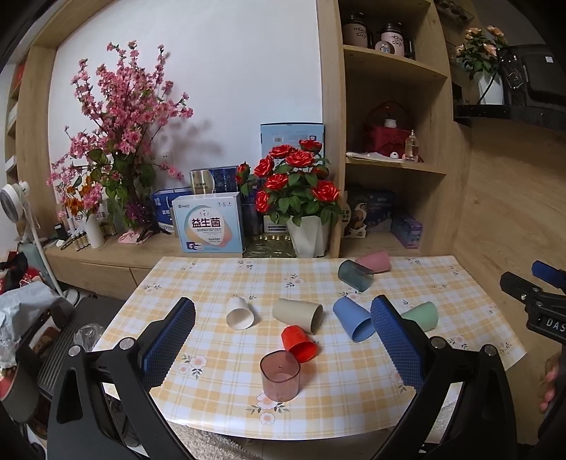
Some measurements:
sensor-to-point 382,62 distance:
51.3 centimetres
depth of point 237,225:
83.3 centimetres
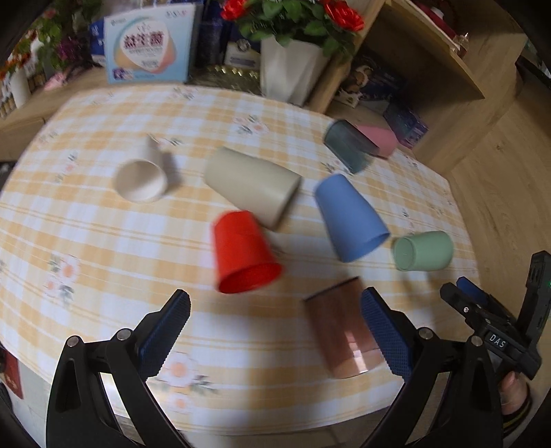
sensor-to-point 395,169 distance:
45.0 centimetres
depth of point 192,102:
35.4 centimetres
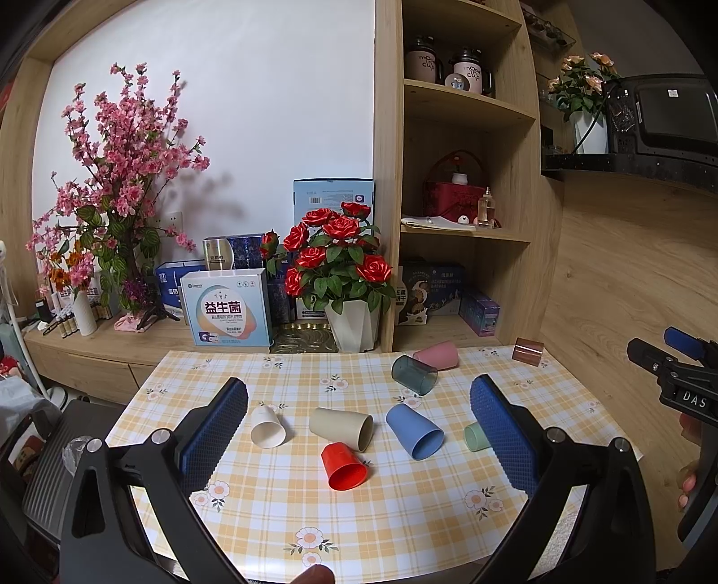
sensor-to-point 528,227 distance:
69.8 centimetres
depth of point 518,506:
30.1 centimetres
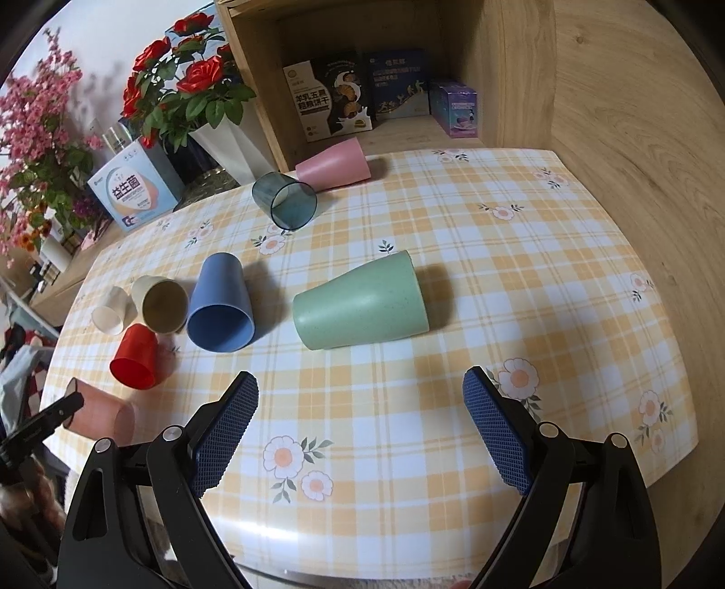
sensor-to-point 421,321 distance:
21.4 centimetres
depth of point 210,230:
44.1 centimetres
